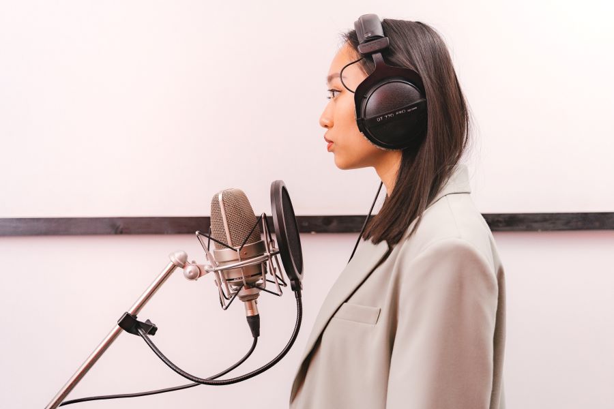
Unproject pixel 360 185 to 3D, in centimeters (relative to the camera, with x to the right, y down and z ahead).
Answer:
(17, -6, 144)

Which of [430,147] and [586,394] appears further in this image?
[586,394]

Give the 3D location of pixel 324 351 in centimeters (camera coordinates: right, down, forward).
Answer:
(3, 24, 76)

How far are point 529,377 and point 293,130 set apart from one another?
42.6 inches

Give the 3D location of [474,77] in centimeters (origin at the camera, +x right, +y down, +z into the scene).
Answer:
(51, -39, 142)

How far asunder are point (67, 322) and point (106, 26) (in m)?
0.91

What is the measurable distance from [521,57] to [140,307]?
50.5 inches

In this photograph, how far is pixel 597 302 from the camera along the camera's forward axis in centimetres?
150

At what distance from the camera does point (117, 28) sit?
1396mm

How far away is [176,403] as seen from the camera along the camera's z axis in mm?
1479

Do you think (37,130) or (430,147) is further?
(37,130)

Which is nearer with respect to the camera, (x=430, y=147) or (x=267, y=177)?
(x=430, y=147)

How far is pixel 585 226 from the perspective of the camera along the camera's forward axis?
4.76ft

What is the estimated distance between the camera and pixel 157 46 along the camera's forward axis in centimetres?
140

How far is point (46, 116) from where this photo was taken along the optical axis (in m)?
1.41

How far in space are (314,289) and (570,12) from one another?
1.15 metres

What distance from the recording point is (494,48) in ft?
4.63

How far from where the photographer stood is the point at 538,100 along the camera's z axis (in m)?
1.42

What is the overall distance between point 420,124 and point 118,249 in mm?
1067

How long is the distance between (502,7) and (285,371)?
130 centimetres

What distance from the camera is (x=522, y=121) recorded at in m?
1.43
